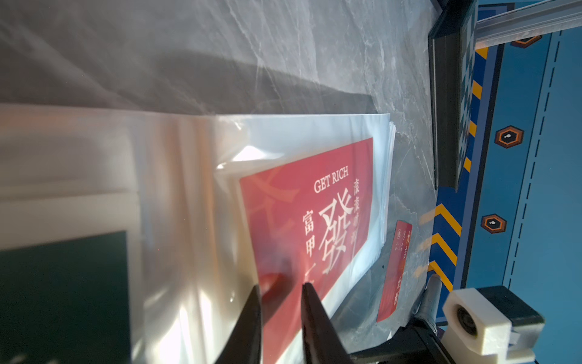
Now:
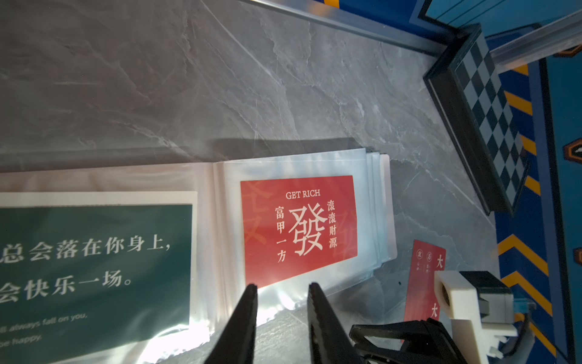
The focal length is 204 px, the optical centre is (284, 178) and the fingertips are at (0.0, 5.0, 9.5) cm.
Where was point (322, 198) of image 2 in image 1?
[350, 178]
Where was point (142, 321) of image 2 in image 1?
out of view
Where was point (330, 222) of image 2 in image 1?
[355, 210]
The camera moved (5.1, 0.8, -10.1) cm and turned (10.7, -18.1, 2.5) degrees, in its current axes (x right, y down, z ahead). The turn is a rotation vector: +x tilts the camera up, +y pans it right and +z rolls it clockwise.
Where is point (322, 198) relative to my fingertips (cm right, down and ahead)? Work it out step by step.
Same point in image 1: (350, 178)
Lens distortion: small
With the camera's turn undone = (350, 178) rotated by (-10.7, 18.1, -2.5) degrees = (436, 215)
Parallax in x = 436 - 322 = 114 px
Pixels from centre = 436 - 284 = 152 px
Depth = (focal length * move right - pixels from centre * move ahead) / parallax = (204 * 5.1 - 152 * (-10.1)) / 114 = (1040.4 - (-1535.2)) / 114 = 2575.6 / 114 = 22.6 cm
Right of the camera ~ 4.2 cm
Down from the camera ~ 2.0 cm
Offset = (right, down, depth) - fingertips = (4.2, 2.0, 22.6) - (0.0, 5.0, 9.5) = (4.2, -3.0, 13.1) cm
Is that point where the fingertips would close? no
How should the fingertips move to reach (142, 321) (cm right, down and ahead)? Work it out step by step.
Same point in image 1: out of view, so can't triangulate
Estimated depth ~ 15.1 cm
Right of the camera ~ -10.5 cm
Down from the camera ~ 9.9 cm
Offset = (right, down, depth) - fingertips = (-10.5, 9.9, 15.1) - (0.0, 5.0, 9.5) = (-10.5, 4.9, 5.6) cm
Is that point where the fingertips would close? no
